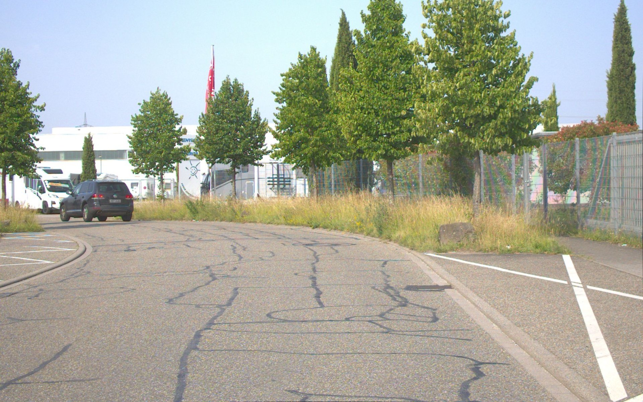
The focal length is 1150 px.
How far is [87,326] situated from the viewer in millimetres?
11918

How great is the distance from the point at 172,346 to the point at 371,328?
7.29 feet

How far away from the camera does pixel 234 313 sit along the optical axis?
1268 cm

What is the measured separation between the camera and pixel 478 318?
12.5 metres

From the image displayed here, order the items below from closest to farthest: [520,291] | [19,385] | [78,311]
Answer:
1. [19,385]
2. [78,311]
3. [520,291]

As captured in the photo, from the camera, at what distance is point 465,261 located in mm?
19583

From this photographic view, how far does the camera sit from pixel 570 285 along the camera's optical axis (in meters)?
14.9

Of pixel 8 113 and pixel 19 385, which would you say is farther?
pixel 8 113

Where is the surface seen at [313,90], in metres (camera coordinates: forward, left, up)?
(37.87, 0.17, 3.48)

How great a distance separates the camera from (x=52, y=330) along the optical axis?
11.7 m

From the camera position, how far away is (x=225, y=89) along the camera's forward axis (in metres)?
54.0

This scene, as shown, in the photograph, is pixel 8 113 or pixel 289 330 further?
pixel 8 113

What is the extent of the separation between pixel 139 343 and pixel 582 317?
4563 millimetres

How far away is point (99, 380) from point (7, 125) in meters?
29.6

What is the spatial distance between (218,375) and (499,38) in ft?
50.5

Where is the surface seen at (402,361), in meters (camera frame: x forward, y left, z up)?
(9.48, -0.69, -1.35)

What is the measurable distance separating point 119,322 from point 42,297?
340 centimetres

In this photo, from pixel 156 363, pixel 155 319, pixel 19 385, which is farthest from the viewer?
pixel 155 319

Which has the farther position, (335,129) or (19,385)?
(335,129)

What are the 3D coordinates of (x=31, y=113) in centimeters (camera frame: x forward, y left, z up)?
(3709, 931, 267)

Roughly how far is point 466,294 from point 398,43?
52.6 ft

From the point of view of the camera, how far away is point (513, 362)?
377 inches

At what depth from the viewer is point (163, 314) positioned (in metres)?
12.7
